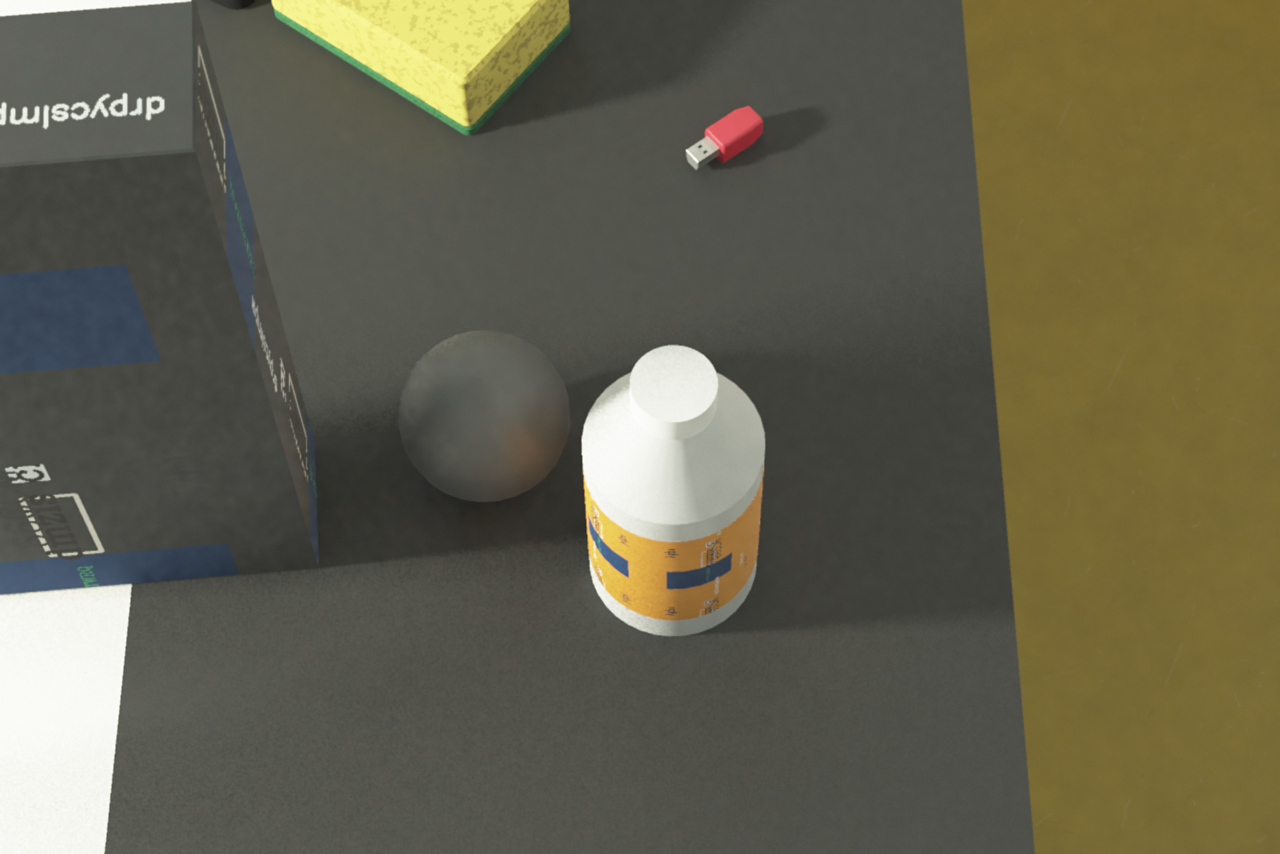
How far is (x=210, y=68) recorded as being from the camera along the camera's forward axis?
2.485ft

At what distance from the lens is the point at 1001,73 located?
6.698 ft

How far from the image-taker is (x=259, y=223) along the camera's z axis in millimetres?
1035

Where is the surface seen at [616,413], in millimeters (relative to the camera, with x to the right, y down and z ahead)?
(-8, -5, 859)

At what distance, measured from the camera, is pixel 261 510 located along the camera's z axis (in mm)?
911

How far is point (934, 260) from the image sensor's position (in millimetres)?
1023

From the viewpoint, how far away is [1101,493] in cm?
185.5

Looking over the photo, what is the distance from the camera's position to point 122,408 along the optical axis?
0.835m

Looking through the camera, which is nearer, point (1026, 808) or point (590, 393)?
point (1026, 808)

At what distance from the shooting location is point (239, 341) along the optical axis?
0.804 metres

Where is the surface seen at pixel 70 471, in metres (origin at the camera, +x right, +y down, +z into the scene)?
(-0.202, 0.016, 0.871)

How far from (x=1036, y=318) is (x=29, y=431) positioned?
1.207 metres

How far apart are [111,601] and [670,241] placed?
10.75 inches

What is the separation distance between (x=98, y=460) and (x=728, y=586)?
0.774 feet

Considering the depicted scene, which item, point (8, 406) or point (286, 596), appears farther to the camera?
point (286, 596)

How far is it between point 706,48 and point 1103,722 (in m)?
0.844

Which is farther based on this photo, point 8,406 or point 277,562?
point 277,562

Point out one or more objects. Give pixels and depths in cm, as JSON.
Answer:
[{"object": "plug", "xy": [726, 137], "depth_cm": 103.8}]
